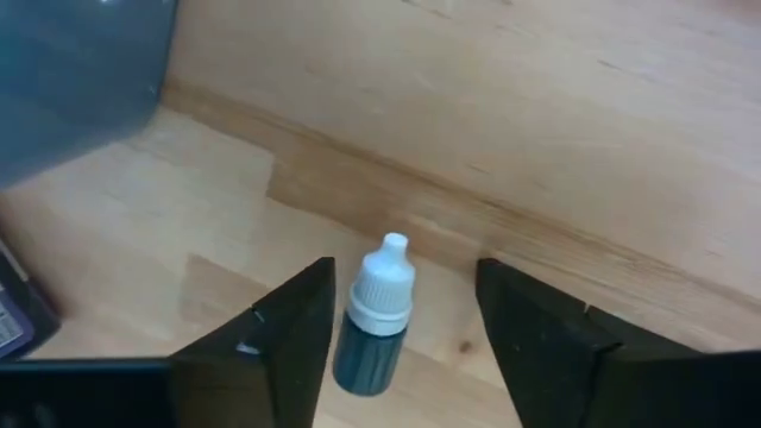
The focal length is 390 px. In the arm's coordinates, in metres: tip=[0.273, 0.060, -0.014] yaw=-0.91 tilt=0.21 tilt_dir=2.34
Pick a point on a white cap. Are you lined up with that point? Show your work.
White cap: pixel (375, 315)
Going straight down, the gripper lands at: (416, 280)
Offset right in the image ≈ -0.008 m
Offset up in the image ≈ 0.000 m
Image right, in the arm's axes = (cos(yaw), sin(yaw)) = (cos(-0.91), sin(-0.91)) = (0.614, -0.790)
Image up, in the arm's axes = (-sin(yaw), cos(yaw)) = (0.790, 0.614)
Move = offset right × image right + offset up × image up = -0.008 × (0.614, -0.790) + 0.000 × (0.790, 0.614) = (-0.005, 0.006) m
Target = tip + move = (0.273, 0.060) + (-0.005, 0.006) = (0.268, 0.066) m
Distance to move = √((-0.005)² + 0.006²) = 0.008 m
Lined up (within 0.02 m)? 0.008 < 0.02, so yes
